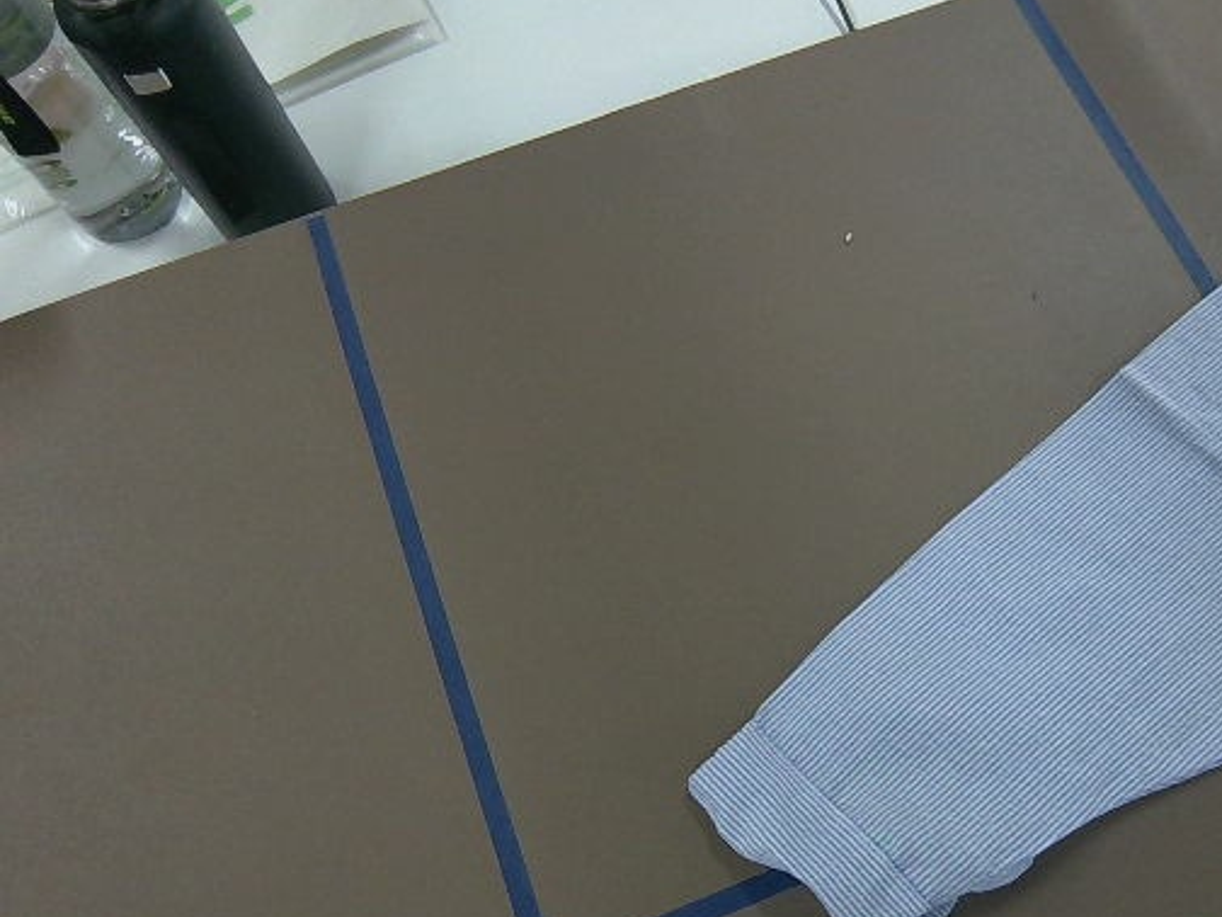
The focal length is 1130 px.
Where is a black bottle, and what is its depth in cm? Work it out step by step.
Pixel: (158, 40)
Edges: (143, 131), (245, 50)
Apparent span = sqrt((245 - 143)**2 + (131 - 50)**2) = 130 px
Real span ~ 6.7 cm
Distance from the camera = focal length * real span / apparent span = 1130 * 6.7 / 130 = 58.2 cm
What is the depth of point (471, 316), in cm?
56.2
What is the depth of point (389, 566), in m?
0.518
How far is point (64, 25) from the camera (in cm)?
52.9
